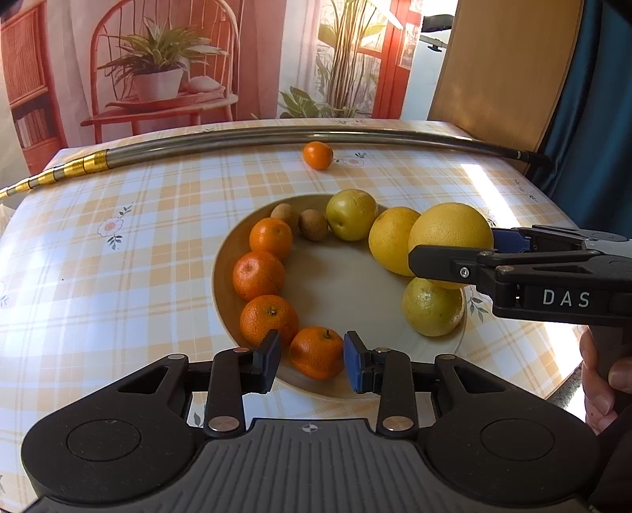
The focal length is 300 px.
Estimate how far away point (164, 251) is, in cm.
24.8
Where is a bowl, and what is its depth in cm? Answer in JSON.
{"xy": [336, 287], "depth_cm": 23.4}
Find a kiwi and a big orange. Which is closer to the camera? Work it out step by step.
Kiwi: pixel (312, 223), depth ≈ 25.6 cm
Big orange: pixel (264, 314), depth ≈ 17.6 cm
Comparison: 17.6 < 25.6
Closer to the camera: big orange
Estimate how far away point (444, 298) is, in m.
0.185
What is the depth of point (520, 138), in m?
0.565
